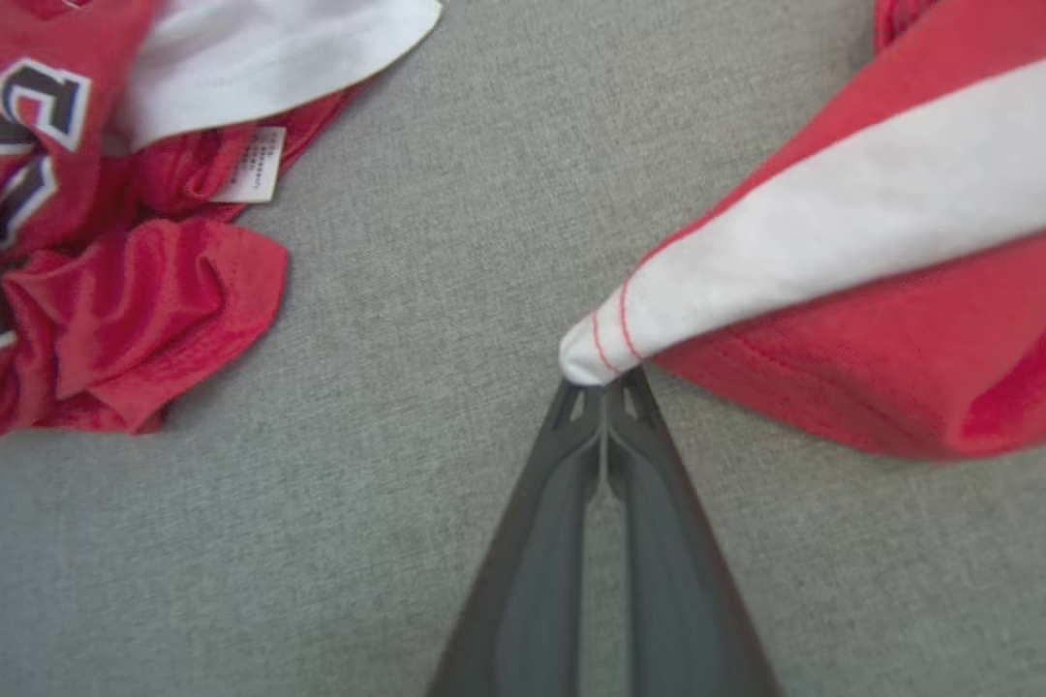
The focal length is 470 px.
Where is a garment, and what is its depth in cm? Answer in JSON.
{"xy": [996, 156], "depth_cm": 6.9}
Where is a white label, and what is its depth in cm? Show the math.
Pixel: (255, 175)
Endpoints: (239, 201), (285, 128)
Apparent size = sqrt((285 - 239)^2 + (201 - 128)^2) = 86 px
Actual size ≈ 2.7 cm
Distance = focal length * actual size / apparent size = 470 * 2.7 / 86 = 14.8 cm
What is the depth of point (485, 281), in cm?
13.0
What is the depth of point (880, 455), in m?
0.107
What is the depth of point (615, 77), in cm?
14.3
